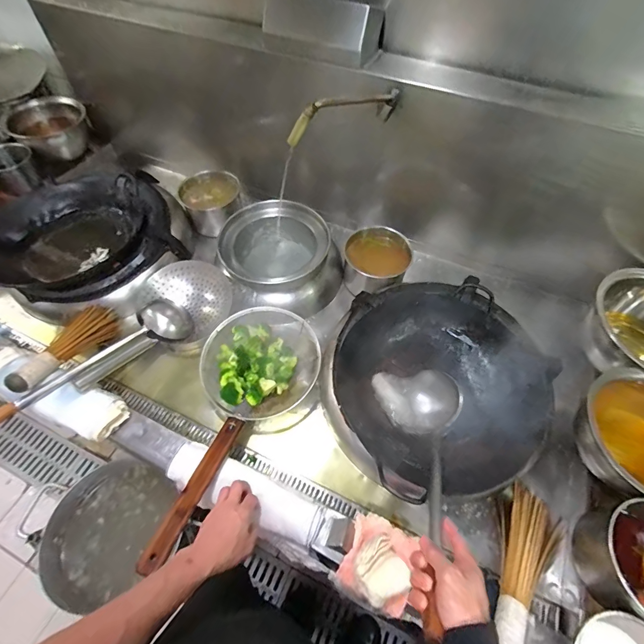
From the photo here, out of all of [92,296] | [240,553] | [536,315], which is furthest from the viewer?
[536,315]

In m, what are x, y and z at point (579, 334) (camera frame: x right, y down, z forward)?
(0.754, 0.037, 1.053)

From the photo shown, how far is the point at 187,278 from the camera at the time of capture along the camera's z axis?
103.8cm

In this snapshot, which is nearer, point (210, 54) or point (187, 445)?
point (187, 445)

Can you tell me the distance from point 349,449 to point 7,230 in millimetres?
1112

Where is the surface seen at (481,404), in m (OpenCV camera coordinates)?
(0.349, 0.181, 0.789)

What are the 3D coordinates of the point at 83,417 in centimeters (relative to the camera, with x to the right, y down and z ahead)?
(-51.5, 20.5, 77.6)

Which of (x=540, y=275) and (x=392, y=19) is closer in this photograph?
(x=392, y=19)

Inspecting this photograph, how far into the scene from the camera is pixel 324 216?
128.9 centimetres

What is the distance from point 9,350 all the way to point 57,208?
1.685 feet

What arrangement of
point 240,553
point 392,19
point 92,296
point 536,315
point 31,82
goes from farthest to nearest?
point 31,82 > point 536,315 > point 92,296 > point 392,19 > point 240,553

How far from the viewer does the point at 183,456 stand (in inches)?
29.46

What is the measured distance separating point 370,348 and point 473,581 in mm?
496

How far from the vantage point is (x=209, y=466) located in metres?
0.709

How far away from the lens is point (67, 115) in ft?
4.217

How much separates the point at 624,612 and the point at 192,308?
3.619ft

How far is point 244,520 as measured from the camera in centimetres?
62.1

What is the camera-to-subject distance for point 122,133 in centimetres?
130.3

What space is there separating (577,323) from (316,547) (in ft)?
3.099

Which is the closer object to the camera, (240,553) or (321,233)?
(240,553)

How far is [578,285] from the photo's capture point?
1.041m

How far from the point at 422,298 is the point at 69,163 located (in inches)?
52.98

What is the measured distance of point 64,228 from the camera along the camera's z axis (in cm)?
111.0
